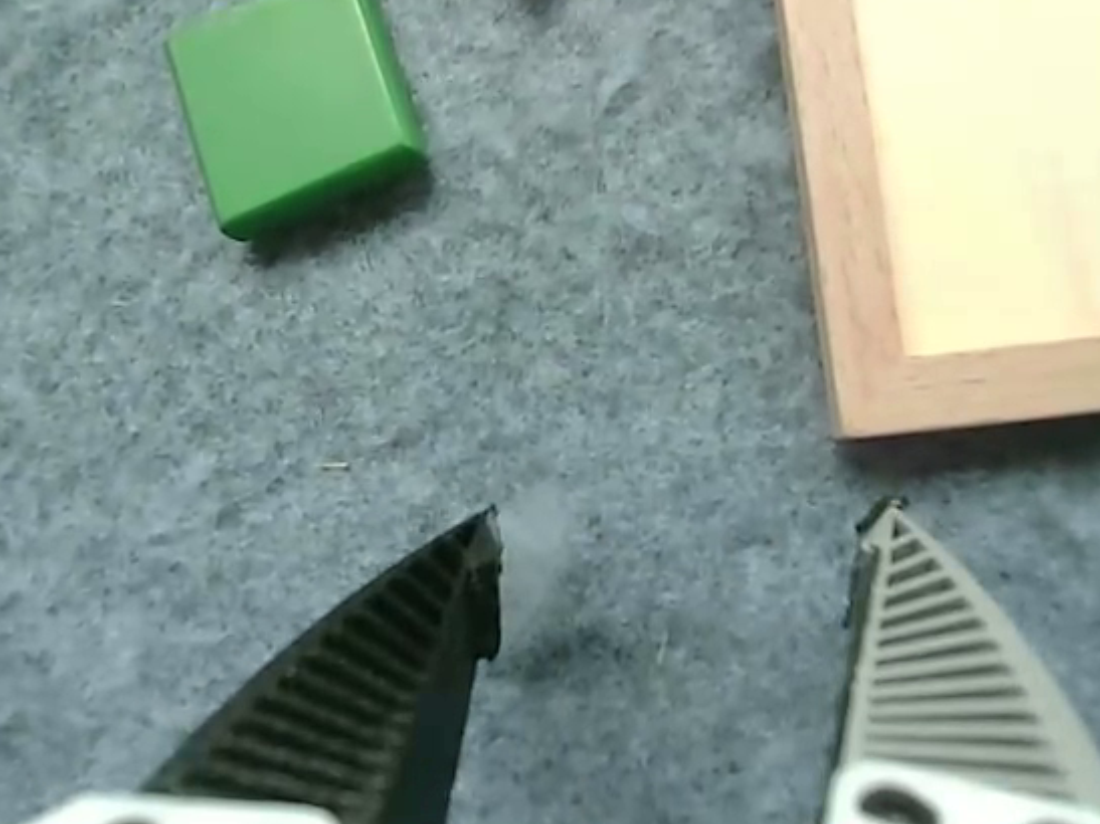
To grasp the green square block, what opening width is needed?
I'd say 1.4in.
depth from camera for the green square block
5.7in, roughly.
